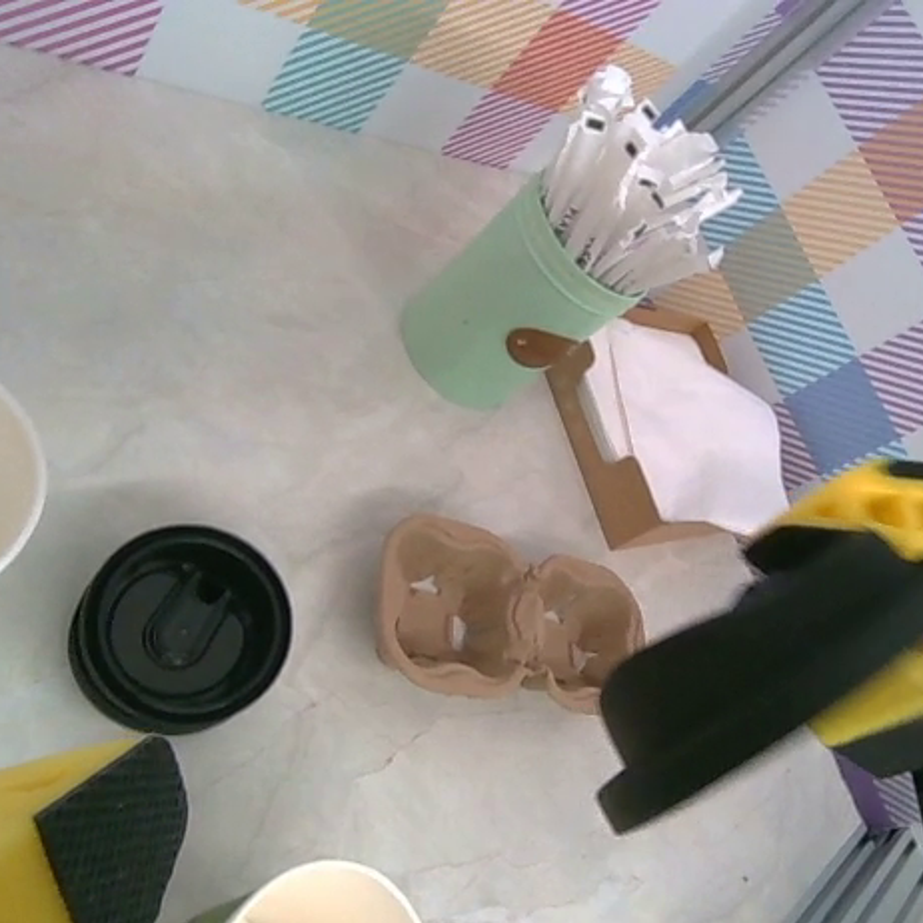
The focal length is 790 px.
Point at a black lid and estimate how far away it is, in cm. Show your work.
Pixel: (180, 624)
Edge pixels: (108, 560), (251, 703)
Apparent size = sqrt((251 - 108)^2 + (703 - 560)^2) = 202 px
True size: about 8.7 cm
Distance = focal length * true size / apparent size = 790 * 8.7 / 202 = 34.0 cm
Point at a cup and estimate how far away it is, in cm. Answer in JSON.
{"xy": [332, 908], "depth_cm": 31.1}
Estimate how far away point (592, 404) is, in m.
0.647
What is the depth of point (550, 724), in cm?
52.3
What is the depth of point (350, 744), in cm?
42.4
